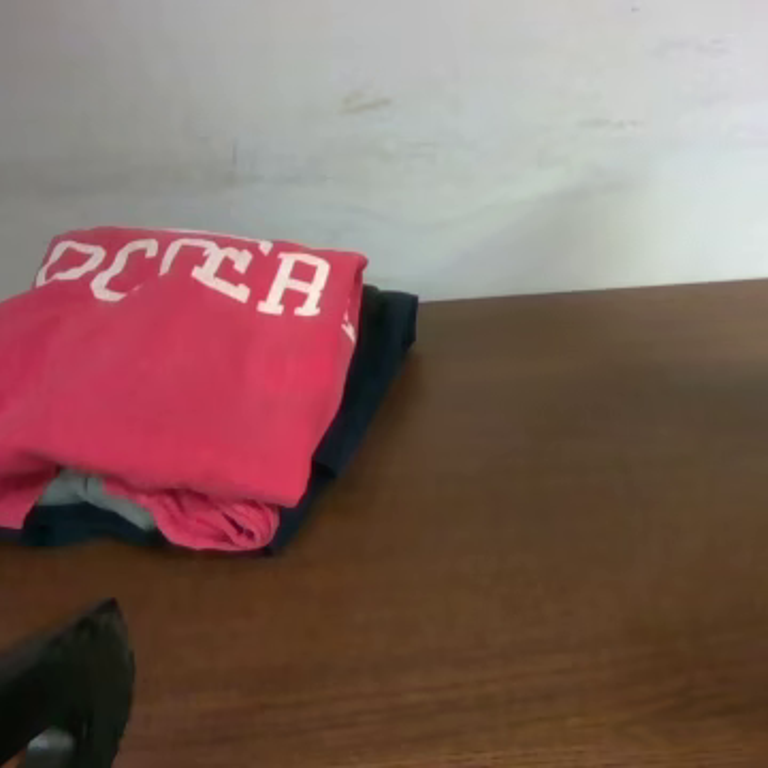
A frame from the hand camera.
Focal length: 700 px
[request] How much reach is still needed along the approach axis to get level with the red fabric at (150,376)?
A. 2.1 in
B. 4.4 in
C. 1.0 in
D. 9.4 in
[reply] D.
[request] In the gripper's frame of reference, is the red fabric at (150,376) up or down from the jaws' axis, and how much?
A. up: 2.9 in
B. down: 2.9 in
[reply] B.
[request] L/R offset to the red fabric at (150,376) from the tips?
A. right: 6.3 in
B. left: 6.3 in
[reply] B.
